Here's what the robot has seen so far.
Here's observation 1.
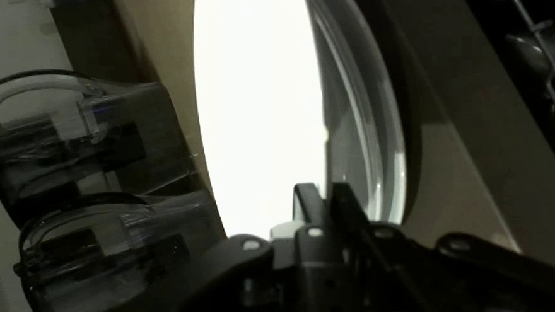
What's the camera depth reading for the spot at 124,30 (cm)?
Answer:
Somewhere near 80.4 cm.
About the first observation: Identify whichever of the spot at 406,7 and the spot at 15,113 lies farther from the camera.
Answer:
The spot at 15,113 is farther.
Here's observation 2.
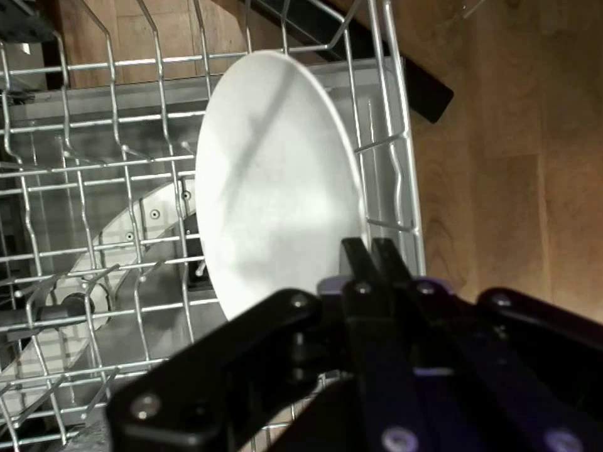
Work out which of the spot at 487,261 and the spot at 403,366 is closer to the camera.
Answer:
Should be the spot at 403,366.
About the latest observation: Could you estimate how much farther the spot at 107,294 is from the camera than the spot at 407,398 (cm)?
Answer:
The spot at 107,294 is farther by 34.6 cm.
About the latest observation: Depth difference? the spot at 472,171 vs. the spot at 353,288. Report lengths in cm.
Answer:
My estimate is 83.7 cm.
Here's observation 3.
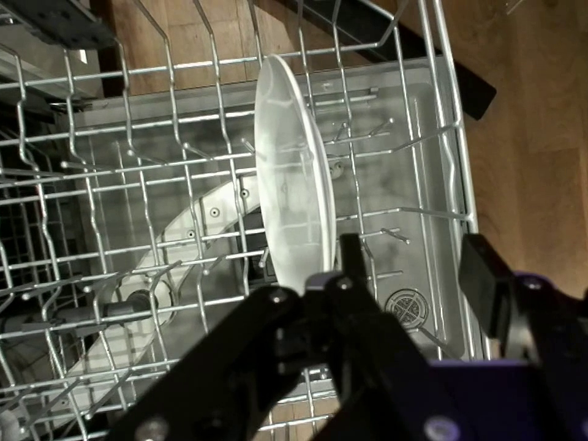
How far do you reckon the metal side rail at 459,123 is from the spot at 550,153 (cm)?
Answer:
Just about 78.7 cm.
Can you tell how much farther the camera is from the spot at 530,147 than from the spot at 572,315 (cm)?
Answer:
The spot at 530,147 sits 81.8 cm further back.
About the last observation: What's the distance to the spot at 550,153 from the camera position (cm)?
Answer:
Maybe 91.5 cm.
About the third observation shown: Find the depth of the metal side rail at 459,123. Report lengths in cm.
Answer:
Its depth is about 27.1 cm.
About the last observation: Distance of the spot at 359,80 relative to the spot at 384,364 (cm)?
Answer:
Straight line: 69.4 cm.
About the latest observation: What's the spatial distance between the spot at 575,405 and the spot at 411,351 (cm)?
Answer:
About 3.0 cm, straight-line.
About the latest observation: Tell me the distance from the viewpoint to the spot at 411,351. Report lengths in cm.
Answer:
I'd say 8.9 cm.
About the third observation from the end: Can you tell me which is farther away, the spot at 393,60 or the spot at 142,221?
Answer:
The spot at 142,221 sits farther back.
